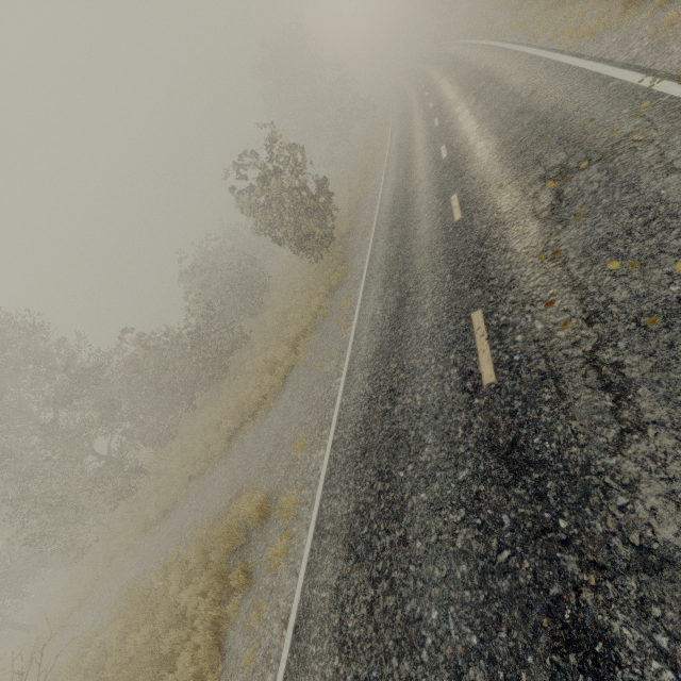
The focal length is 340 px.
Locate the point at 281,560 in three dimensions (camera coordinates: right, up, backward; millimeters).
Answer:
(-1077, -4005, -6207)

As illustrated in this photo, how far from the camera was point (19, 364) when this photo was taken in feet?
53.6

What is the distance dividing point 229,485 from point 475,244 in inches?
391

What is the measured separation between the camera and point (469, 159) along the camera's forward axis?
9719mm

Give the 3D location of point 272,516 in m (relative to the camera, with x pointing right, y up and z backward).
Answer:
(-1.45, -3.79, -7.32)

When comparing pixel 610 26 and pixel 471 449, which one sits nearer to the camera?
pixel 471 449

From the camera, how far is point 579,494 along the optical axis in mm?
2979

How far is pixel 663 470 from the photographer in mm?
2646

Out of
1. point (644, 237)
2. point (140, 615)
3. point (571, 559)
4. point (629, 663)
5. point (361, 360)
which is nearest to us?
point (629, 663)

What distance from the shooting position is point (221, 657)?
5.93 m

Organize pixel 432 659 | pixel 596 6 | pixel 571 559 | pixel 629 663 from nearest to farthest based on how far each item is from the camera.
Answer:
pixel 629 663 → pixel 571 559 → pixel 432 659 → pixel 596 6

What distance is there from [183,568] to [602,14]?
18.2 meters

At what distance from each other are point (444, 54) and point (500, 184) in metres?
29.6

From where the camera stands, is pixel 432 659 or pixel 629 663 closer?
pixel 629 663

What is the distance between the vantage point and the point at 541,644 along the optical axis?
260 centimetres

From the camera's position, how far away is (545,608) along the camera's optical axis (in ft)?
8.88

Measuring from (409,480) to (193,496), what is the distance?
11.6 metres

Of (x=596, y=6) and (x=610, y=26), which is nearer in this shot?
(x=610, y=26)

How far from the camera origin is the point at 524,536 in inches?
123

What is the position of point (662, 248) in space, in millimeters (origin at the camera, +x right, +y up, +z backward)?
(3538, 1012, -3742)

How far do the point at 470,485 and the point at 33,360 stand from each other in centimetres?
2044

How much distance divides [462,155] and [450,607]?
1113cm
